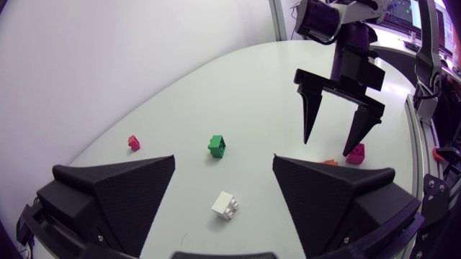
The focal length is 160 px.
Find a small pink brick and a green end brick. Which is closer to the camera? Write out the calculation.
Small pink brick: pixel (356, 157), depth ≈ 19.5 cm
Green end brick: pixel (217, 147), depth ≈ 29.2 cm
Comparison: 19.5 < 29.2
Answer: small pink brick
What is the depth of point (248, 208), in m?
0.214
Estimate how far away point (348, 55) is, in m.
0.147
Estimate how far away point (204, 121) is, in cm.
41.6
